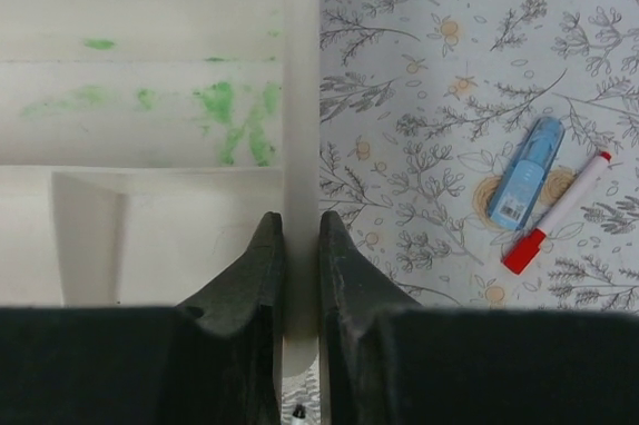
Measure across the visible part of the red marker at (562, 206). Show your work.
Actual span: about 10.6 cm
Endpoints: (510, 268), (608, 153)
Span in the image = sqrt((608 - 510)^2 + (268 - 153)^2) = 151 px
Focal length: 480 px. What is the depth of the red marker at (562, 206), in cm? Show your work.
Depth = focal length * actual span / span in the image = 480 * 10.6 / 151 = 33.7 cm
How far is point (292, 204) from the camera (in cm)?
11.5
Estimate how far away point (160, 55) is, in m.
0.176
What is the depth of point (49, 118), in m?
0.181
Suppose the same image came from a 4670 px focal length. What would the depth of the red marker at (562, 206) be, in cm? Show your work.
Depth = focal length * actual span / span in the image = 4670 * 10.6 / 151 = 327.8 cm
